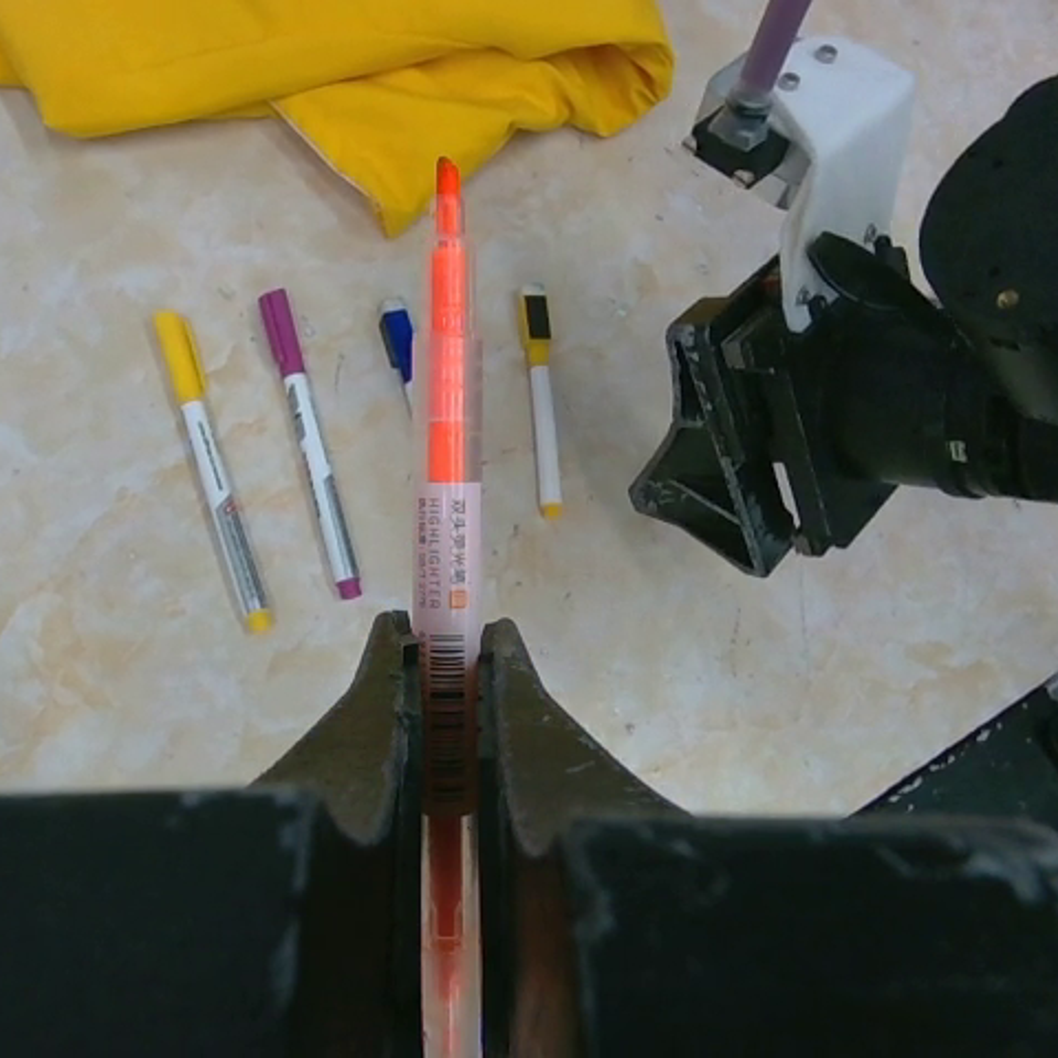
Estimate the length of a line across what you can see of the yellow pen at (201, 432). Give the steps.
Actual span ≈ 14.0 cm
Edge pixels: (168, 312), (258, 630)
Span in the image = sqrt((258 - 168)^2 + (630 - 312)^2) = 330 px
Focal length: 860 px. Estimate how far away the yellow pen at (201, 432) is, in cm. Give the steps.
Depth = focal length * actual span / span in the image = 860 * 14.0 / 330 = 36.5 cm
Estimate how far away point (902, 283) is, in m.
0.262
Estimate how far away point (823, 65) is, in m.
0.236
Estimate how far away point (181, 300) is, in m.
0.377
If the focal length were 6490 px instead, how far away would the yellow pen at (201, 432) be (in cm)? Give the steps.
Depth = focal length * actual span / span in the image = 6490 * 14.0 / 330 = 275.3 cm
